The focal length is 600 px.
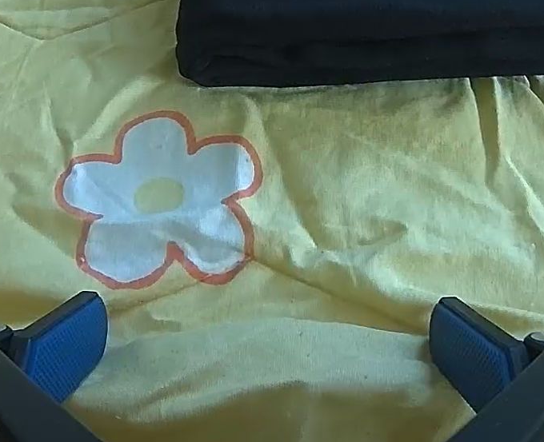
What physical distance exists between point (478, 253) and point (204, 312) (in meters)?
0.08

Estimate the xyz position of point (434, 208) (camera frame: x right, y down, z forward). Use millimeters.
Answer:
(52, -4, 185)

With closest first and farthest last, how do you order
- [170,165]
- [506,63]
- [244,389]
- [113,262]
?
[244,389]
[113,262]
[170,165]
[506,63]

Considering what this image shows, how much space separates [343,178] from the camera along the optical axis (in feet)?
0.62

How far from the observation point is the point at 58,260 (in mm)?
171

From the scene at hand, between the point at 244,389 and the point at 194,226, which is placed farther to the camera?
the point at 194,226

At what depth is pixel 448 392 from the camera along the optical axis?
0.15 m

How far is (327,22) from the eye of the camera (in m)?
0.20

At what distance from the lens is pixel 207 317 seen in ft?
0.54

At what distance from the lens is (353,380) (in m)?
0.15

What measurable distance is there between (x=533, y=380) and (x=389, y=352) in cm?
7.4

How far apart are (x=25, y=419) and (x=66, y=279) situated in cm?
9.8

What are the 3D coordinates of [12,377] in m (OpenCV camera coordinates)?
(-0.039, 0.025, 0.083)

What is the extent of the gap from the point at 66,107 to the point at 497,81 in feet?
0.55

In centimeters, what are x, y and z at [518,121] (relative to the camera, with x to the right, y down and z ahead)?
(9.3, -3.6, 21.0)

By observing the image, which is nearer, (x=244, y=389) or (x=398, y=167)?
(x=244, y=389)

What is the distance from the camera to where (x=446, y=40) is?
0.21 meters

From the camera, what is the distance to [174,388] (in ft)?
0.48

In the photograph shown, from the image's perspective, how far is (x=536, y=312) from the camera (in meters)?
0.17

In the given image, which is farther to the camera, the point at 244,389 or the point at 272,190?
the point at 272,190

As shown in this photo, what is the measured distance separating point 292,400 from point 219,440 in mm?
21

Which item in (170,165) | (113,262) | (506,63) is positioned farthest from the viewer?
(506,63)
